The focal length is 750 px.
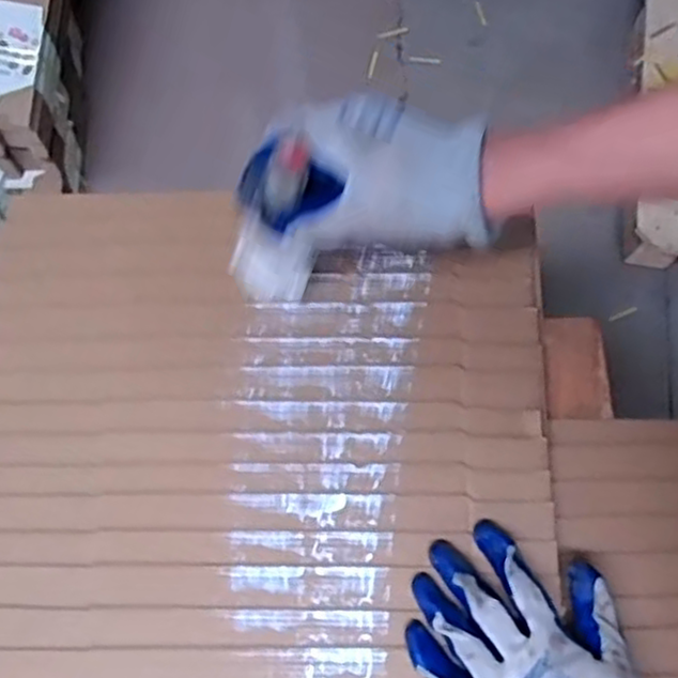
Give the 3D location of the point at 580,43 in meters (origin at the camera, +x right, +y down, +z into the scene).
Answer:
(0.501, -0.610, 1.615)

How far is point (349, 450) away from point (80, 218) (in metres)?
0.29

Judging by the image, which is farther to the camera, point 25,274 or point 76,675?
point 25,274

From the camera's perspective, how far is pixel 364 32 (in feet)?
5.26

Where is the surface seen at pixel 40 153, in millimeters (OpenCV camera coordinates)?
(-484, -297, 1246)

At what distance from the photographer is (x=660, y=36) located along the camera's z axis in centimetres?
143.9

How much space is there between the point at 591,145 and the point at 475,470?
0.24 meters

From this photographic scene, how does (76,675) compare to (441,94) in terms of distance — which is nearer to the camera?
(76,675)

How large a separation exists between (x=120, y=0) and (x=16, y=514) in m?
1.30

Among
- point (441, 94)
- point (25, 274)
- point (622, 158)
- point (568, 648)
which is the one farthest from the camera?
point (441, 94)

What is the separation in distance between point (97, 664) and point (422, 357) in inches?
12.27

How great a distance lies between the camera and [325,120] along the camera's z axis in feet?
1.35

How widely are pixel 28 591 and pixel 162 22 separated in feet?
4.41

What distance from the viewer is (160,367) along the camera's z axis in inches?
22.08

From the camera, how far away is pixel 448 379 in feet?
1.84

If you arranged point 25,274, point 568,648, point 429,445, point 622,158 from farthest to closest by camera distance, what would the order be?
point 25,274, point 429,445, point 568,648, point 622,158

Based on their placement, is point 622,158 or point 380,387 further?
point 380,387

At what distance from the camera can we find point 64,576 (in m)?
0.51

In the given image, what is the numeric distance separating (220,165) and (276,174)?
1.25 metres

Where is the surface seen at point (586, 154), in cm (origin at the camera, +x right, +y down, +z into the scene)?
(13.1, -9.6, 40.5)

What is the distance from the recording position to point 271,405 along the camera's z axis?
550 mm

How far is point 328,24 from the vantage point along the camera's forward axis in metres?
1.61

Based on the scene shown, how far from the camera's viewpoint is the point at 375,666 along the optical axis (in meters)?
0.48
